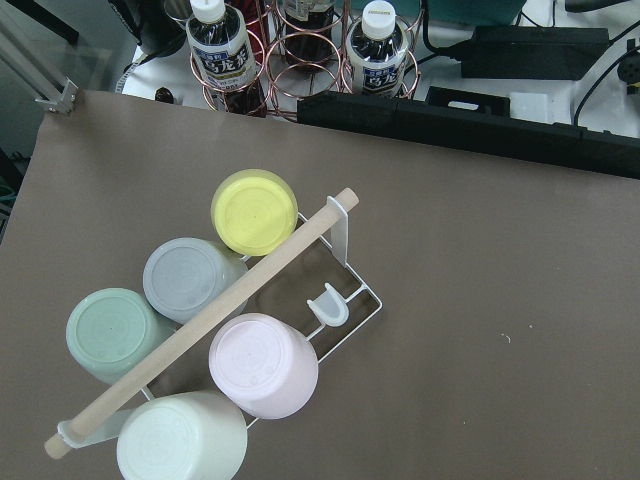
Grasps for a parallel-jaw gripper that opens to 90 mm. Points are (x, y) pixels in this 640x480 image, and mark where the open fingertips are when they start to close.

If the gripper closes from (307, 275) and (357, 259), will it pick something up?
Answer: No

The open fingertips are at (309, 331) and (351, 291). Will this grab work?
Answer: Yes

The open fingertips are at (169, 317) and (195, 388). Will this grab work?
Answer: Yes

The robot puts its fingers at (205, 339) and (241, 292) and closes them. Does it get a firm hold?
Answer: No

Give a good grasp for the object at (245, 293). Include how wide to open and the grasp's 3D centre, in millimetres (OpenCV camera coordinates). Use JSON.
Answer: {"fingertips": [[212, 290], [235, 341]], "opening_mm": 40, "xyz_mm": [-68, 51, 325]}

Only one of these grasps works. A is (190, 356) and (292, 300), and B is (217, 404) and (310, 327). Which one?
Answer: B

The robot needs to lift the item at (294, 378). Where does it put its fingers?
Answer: [[225, 408], [305, 325]]

